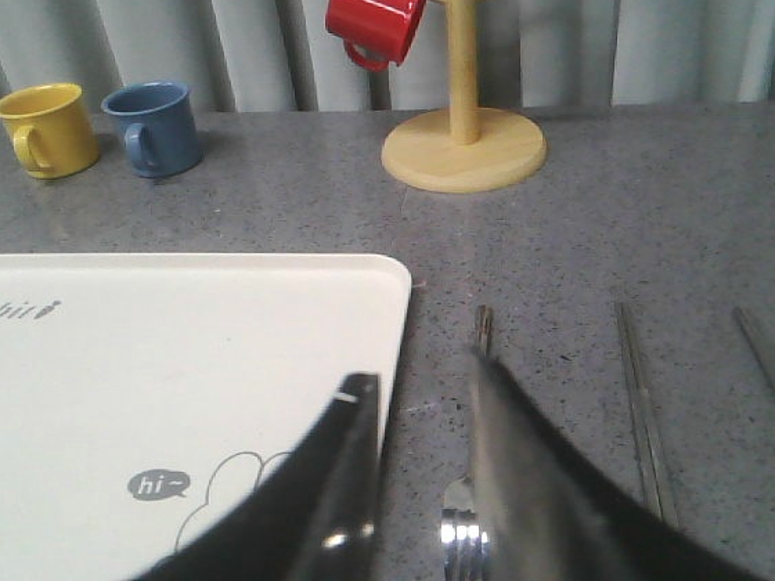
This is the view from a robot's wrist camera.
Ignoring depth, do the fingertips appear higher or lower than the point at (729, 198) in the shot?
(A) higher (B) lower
B
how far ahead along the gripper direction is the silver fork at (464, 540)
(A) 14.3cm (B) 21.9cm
A
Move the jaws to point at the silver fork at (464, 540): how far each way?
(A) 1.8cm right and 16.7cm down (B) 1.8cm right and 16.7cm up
A
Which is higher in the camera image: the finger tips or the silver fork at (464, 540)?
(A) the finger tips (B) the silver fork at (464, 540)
A
